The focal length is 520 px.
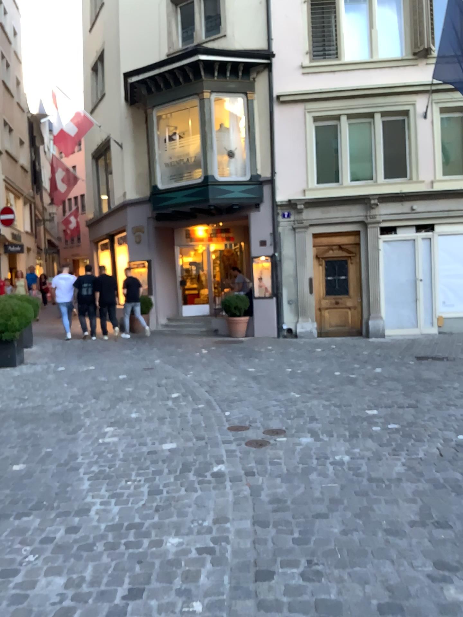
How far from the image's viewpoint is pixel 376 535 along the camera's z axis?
98.2 inches

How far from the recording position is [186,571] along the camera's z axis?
2256mm

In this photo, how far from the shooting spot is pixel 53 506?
297 cm

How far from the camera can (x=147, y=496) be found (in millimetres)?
3066

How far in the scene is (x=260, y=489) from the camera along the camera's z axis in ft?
10.2

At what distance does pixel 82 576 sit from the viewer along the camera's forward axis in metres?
2.23

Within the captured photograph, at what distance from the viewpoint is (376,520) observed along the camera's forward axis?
2.64 meters

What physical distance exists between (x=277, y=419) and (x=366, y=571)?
2481mm

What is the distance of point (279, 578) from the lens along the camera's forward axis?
2.18m

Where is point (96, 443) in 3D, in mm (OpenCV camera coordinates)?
(-1063, 1125, 4121)

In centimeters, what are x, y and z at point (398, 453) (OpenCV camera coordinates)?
(118, 107, 365)

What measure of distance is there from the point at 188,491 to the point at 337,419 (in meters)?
1.90

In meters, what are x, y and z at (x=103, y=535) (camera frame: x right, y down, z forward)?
(-0.63, 1.17, 2.60)

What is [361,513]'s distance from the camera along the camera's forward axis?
108 inches
